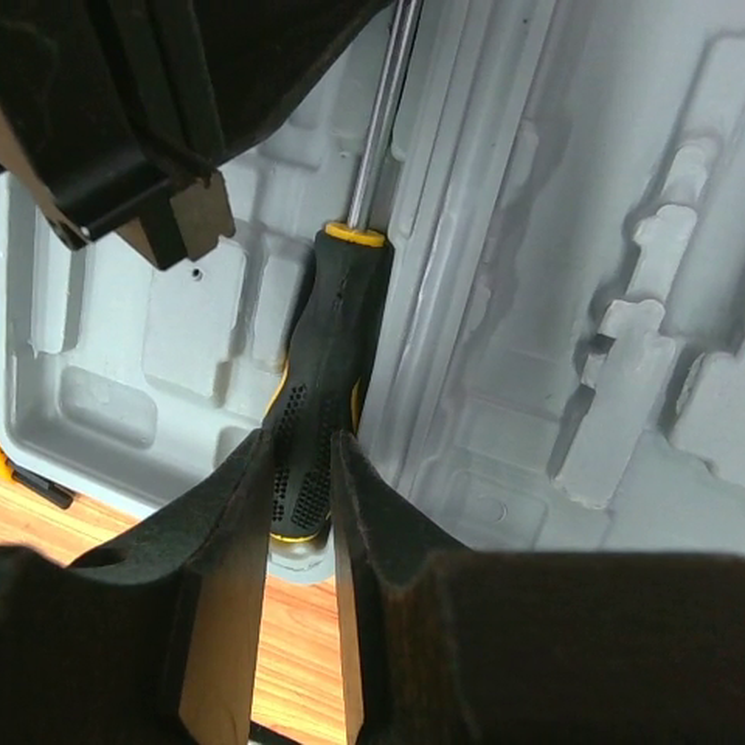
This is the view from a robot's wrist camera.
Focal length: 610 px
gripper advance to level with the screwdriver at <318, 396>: 9 mm
